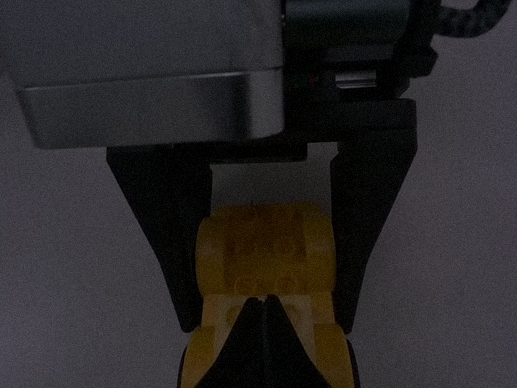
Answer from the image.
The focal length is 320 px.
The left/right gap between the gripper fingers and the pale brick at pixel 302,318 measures 13 millimeters right.
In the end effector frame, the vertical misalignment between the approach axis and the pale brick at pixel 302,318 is 6 millimeters down.
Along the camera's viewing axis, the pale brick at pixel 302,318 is 101 millimeters out.
